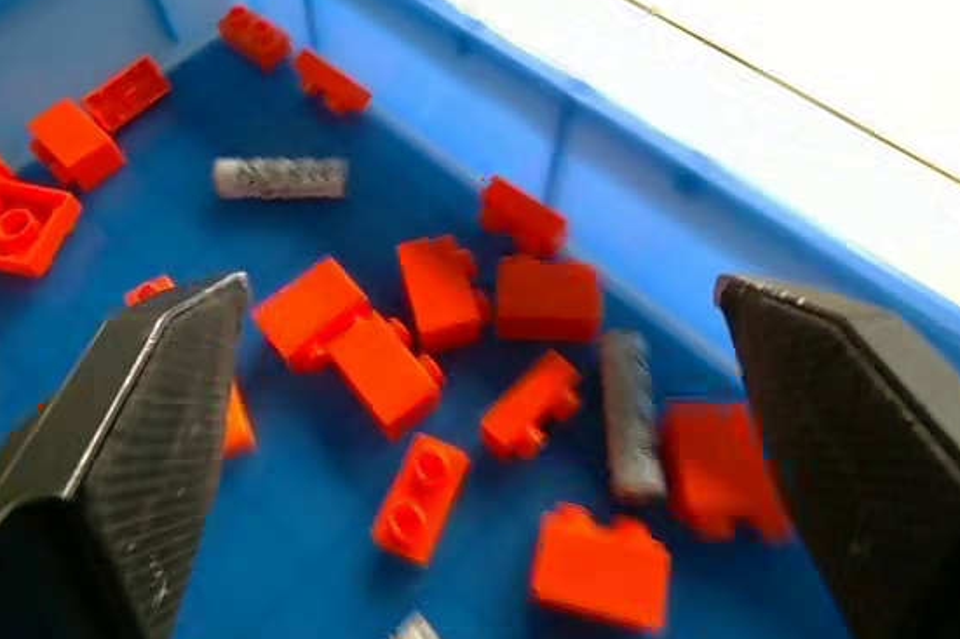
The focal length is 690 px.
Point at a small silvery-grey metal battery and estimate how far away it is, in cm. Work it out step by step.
Position in the image: (272, 178)
Endpoints: (213, 178), (347, 178)
Size in pixels = 347 - 213 = 134 px
Actual size ≈ 4.7 cm
Depth = focal length · actual size / size in pixels = 690 · 4.7 / 134 = 24.2 cm
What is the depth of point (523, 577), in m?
0.180
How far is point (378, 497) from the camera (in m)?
0.192
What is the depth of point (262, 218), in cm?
24.2
